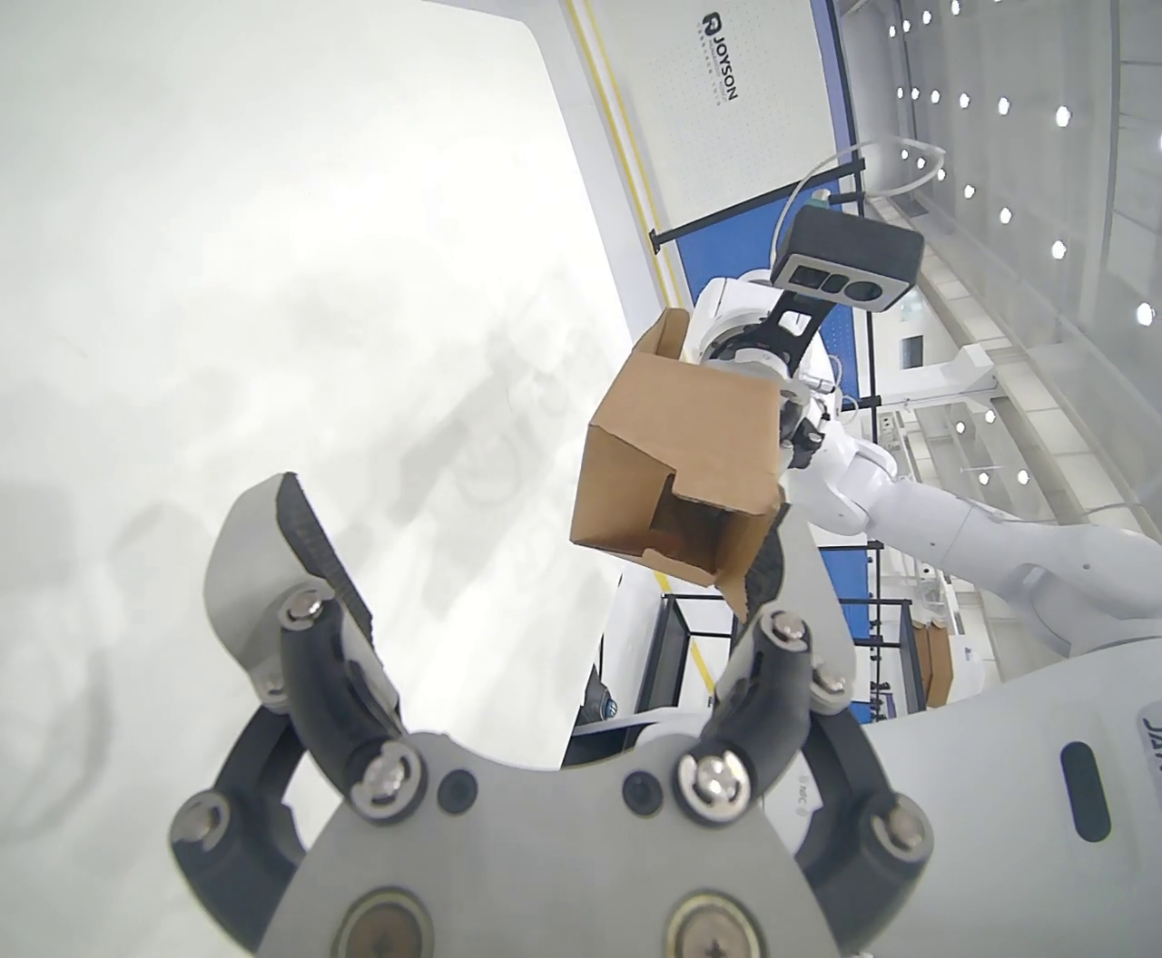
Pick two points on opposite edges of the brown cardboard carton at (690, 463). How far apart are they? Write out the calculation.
Real span ≈ 10.7 cm
Edges: (646, 565), (731, 372)
Span in the image = √((731 − 646)² + (565 − 372)²) = 211 px
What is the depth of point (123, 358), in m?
0.160
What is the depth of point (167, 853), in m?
0.153
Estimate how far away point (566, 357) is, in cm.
48.2
